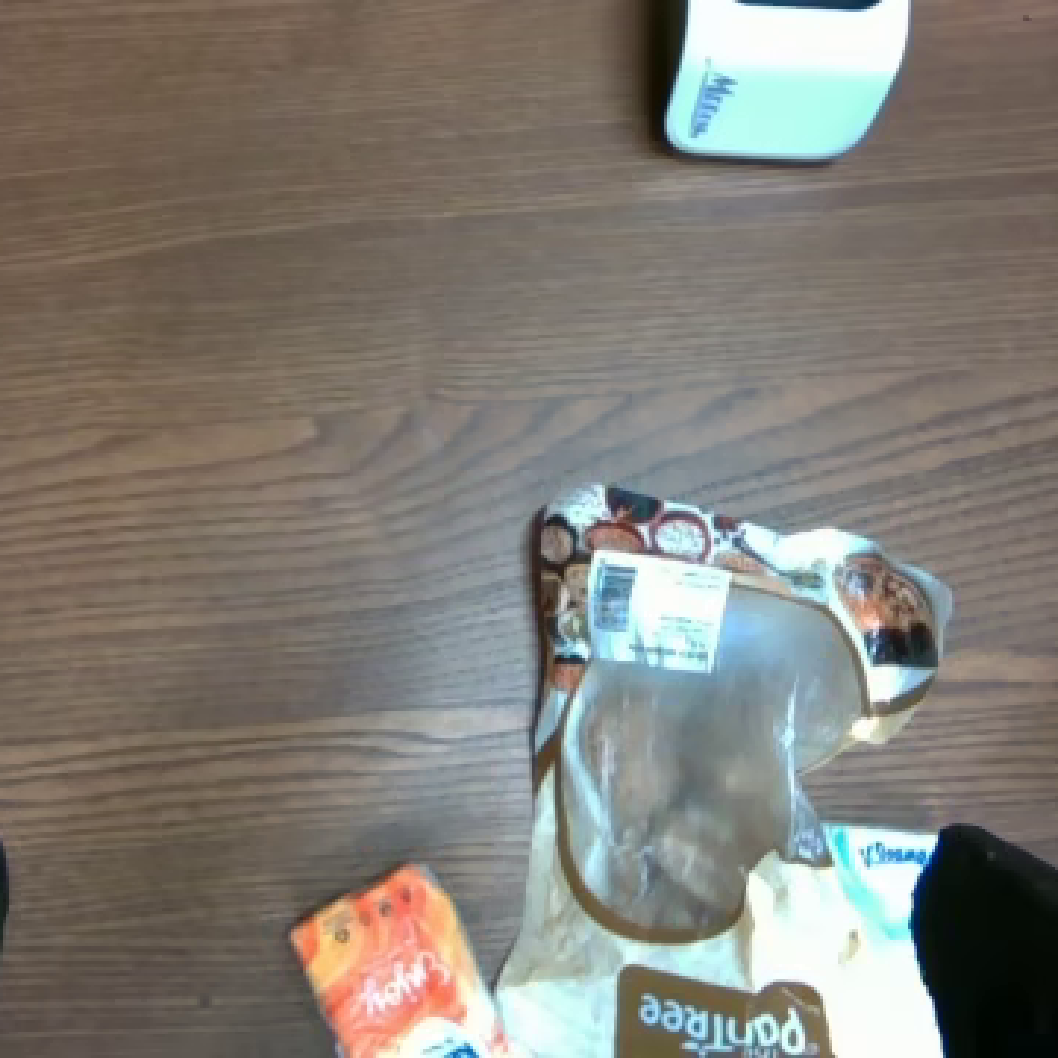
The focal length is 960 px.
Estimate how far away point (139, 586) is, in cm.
37.8
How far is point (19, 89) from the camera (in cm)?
43.3
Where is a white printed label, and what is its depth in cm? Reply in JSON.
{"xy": [656, 598], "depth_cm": 32.6}
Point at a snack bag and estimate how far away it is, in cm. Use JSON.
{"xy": [742, 636], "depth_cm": 31.3}
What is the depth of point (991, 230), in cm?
42.7
